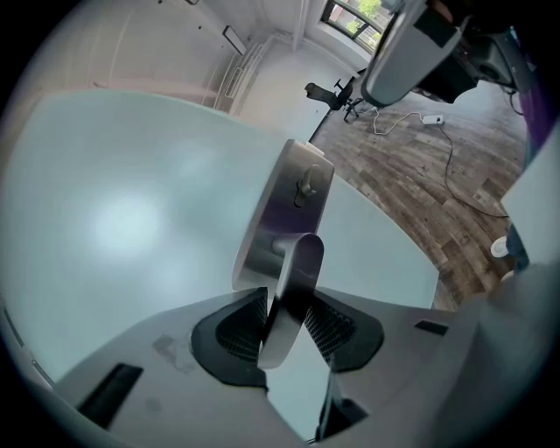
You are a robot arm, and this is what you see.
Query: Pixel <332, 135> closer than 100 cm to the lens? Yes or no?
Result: No
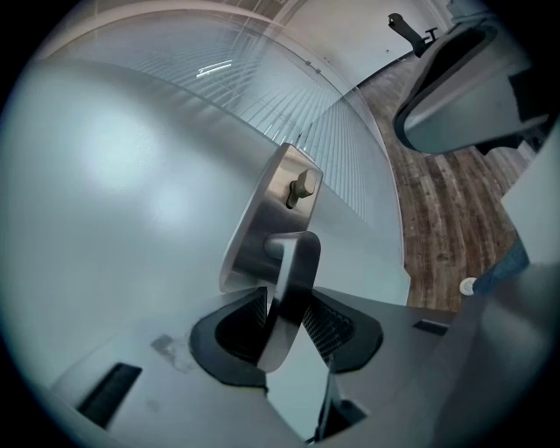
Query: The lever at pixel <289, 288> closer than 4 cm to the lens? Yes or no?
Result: No
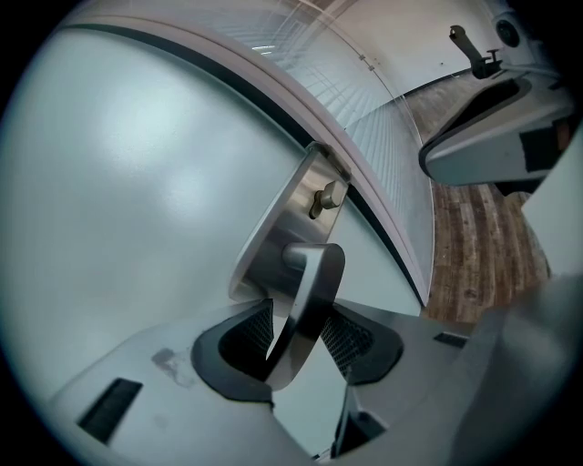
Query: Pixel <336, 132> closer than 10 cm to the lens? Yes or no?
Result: No
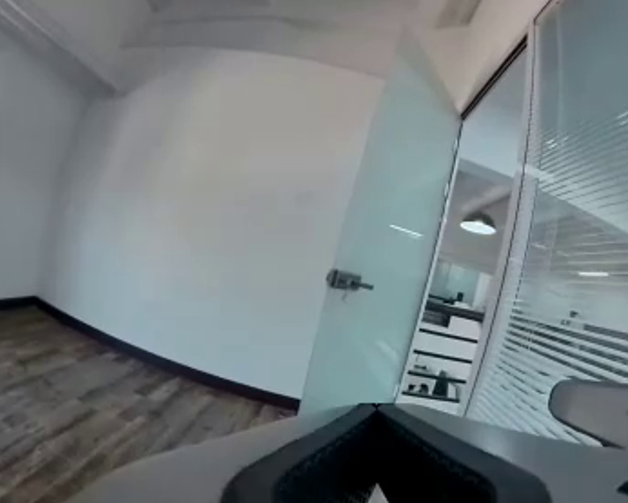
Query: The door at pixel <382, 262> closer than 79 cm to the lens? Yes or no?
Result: No
